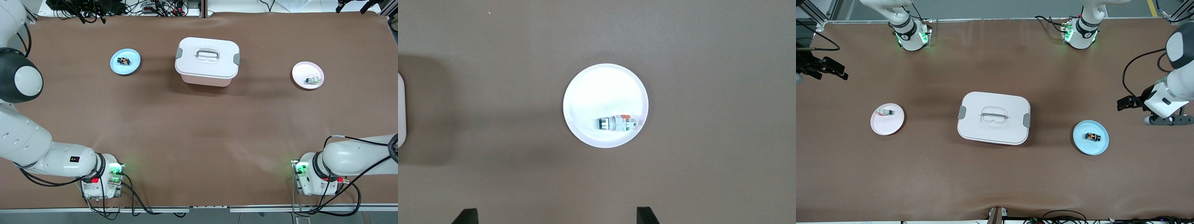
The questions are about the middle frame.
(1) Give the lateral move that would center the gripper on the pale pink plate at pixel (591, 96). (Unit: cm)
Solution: right by 5.0cm
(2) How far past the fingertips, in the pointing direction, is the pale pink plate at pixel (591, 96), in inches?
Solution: about 17.2in
